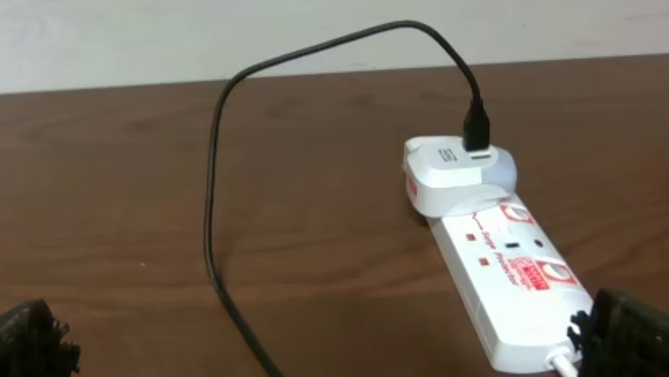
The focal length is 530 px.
Is point (173, 144) nearer to the point the photo was taken from than point (47, 271)? Write 1 for yes and 0 for no.
0
How far back from the lens is point (188, 63)? Use m. Digits only.
0.582
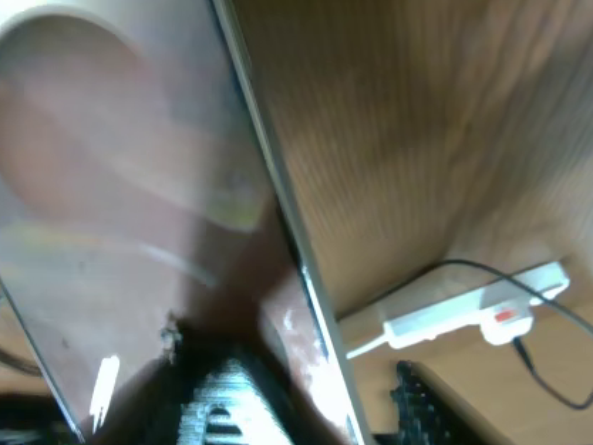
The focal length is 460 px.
How far back from the lens is point (91, 323)? Use m. Digits only.
0.107
